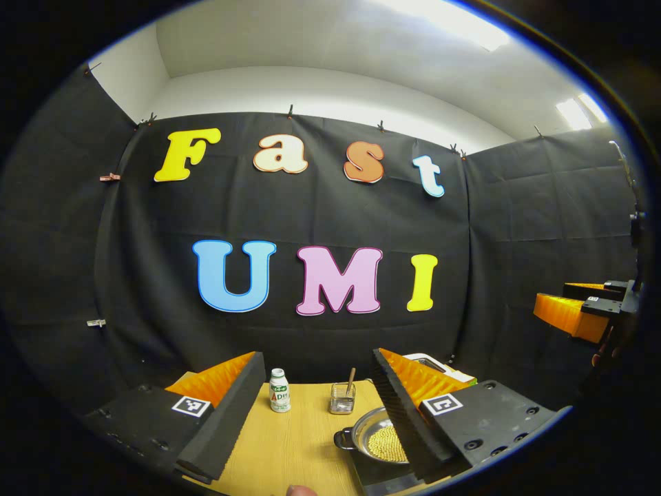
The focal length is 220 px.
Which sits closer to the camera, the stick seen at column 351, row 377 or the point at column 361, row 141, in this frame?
stick seen at column 351, row 377
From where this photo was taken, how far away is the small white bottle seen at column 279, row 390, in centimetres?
49.3
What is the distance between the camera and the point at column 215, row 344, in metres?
0.712
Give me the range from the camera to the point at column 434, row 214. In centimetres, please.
98.4
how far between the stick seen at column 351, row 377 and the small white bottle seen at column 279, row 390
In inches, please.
8.7
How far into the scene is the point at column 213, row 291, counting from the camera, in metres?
0.739
